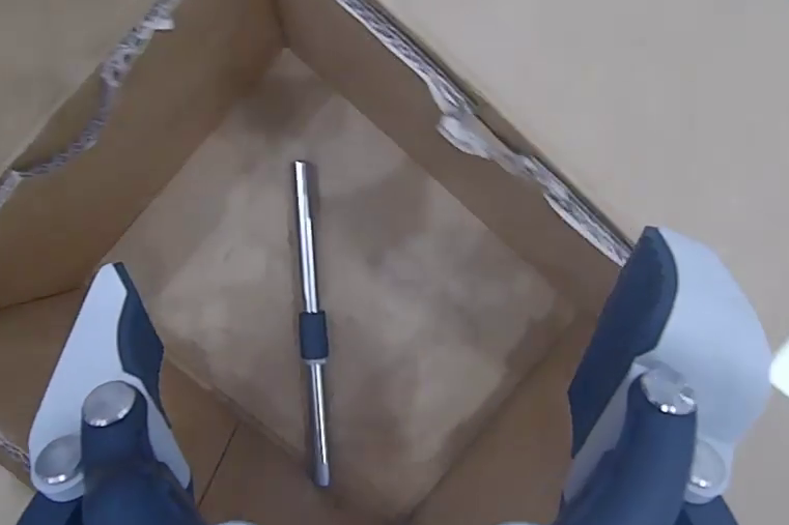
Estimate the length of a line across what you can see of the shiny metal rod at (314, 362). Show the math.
Physical span ≈ 22.2 cm
Endpoints: (300, 160), (323, 487)
Span in pixels = √((323 − 300)² + (487 − 160)²) = 328 px
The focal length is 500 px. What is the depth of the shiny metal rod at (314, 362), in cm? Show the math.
Depth = focal length × physical span / span in pixels = 500 × 22.2 / 328 = 33.8 cm
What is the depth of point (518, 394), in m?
0.37
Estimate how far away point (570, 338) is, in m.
0.37
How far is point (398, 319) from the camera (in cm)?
35.9
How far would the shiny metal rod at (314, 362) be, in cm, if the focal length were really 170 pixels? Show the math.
Depth = focal length × physical span / span in pixels = 170 × 22.2 / 328 = 11.5 cm
